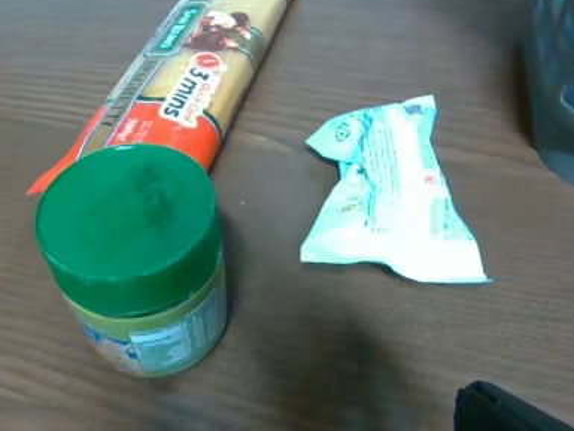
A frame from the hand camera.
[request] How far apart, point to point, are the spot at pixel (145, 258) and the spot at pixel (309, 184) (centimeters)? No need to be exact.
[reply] 16cm.
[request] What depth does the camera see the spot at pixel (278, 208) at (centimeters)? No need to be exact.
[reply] 28cm.
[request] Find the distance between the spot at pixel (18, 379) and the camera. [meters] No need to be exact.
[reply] 0.20m.
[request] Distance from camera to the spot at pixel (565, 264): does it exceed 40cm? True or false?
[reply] False.
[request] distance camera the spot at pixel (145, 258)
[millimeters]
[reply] 153mm.
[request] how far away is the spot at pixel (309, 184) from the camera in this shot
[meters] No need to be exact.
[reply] 0.29m.
